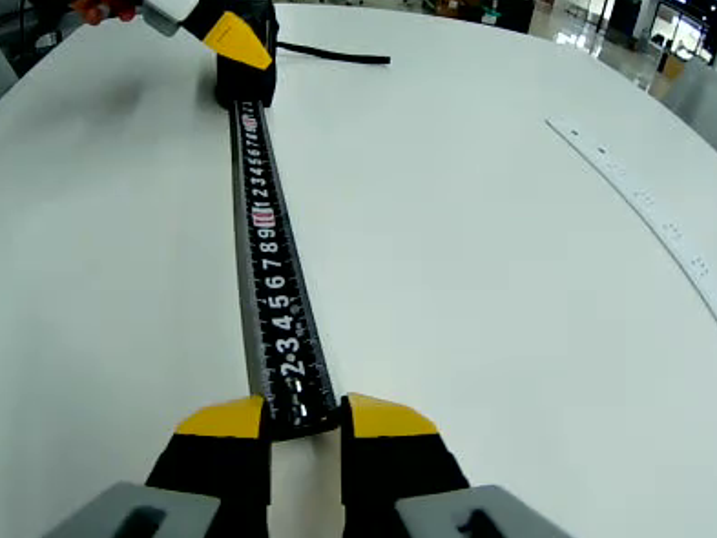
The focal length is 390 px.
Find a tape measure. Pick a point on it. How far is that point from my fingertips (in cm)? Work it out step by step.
Where the fingertips would meet: at (322, 392), depth ≈ 12.5 cm
Tape measure: at (287, 358), depth ≈ 12.5 cm
Forward = object depth − fingertip depth = 12.5 − 12.5 = 0.0 cm
Right of the fingertips ≈ -1.2 cm
Down from the fingertips ≈ -1.4 cm
Total distance = √(forward² + right² + down²) = √(0.0² + (-1.2)² + (-1.4)²) = 1.8 cm
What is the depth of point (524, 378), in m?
0.14
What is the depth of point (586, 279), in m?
0.19
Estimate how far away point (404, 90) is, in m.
0.35
